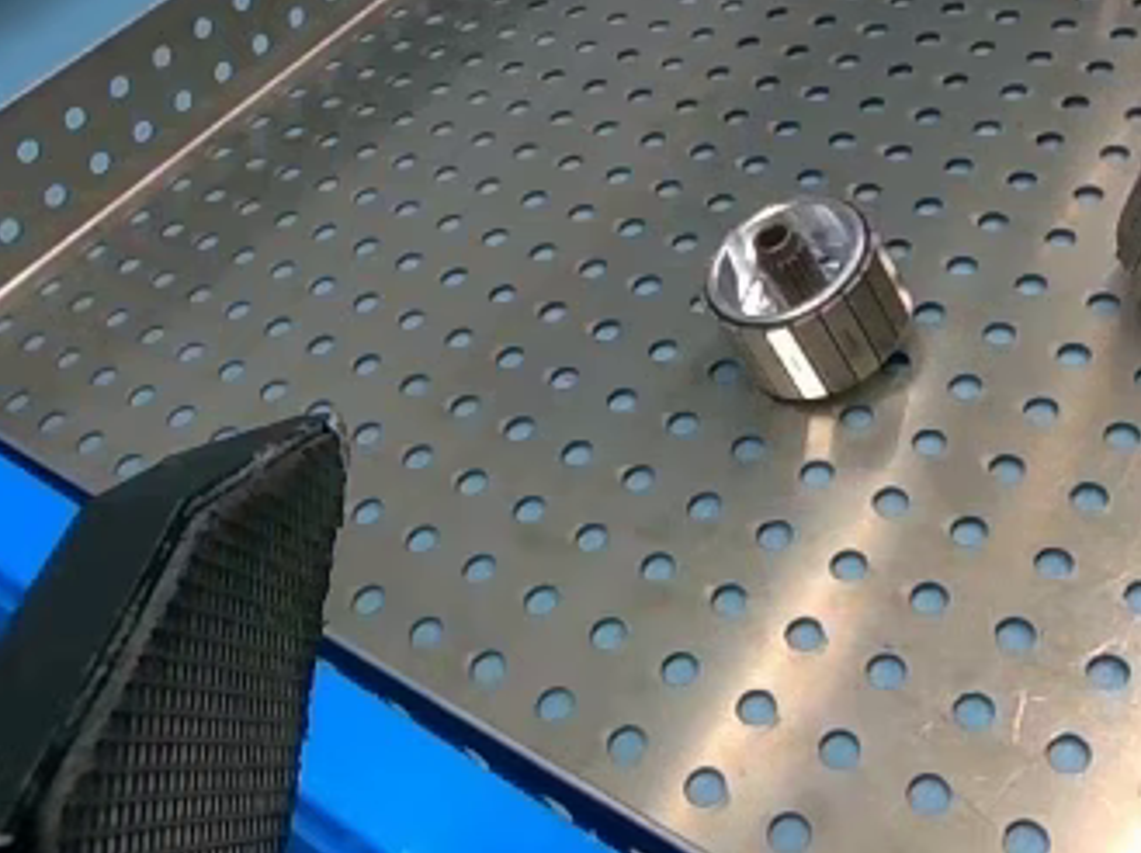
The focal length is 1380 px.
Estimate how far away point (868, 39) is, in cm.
37.9
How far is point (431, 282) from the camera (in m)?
0.34
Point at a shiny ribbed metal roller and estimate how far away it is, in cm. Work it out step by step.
Position in the image: (806, 282)
Endpoints: (732, 342), (883, 251)
Size in the image = √((883 - 732)² + (342 - 251)²) = 176 px
Real size ≈ 3.6 cm
Distance = focal length · real size / size in the image = 1380 · 3.6 / 176 = 28.2 cm
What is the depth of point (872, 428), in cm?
27.1
